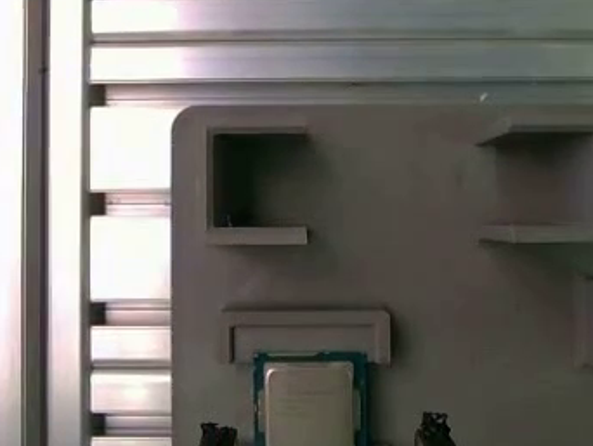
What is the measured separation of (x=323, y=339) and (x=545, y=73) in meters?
0.126

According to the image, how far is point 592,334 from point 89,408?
17.9 centimetres

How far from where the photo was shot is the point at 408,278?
0.243m

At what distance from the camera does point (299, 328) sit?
234 mm

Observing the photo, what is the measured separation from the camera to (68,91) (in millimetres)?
248

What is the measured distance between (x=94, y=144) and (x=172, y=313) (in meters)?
0.068

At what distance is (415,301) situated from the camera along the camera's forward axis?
0.798 feet

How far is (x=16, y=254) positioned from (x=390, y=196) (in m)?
0.137

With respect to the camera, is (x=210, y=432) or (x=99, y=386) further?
(x=99, y=386)

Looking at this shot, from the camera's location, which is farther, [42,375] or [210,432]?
[42,375]

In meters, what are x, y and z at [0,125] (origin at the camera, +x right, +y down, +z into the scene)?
(-0.108, -0.036, 0.247)

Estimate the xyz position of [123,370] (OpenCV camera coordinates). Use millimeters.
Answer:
(-63, 53, 252)

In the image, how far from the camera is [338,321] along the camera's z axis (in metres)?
0.233

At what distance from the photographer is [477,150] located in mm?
242

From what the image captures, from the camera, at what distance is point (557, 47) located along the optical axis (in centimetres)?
24.9

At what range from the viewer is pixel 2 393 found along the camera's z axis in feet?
0.820
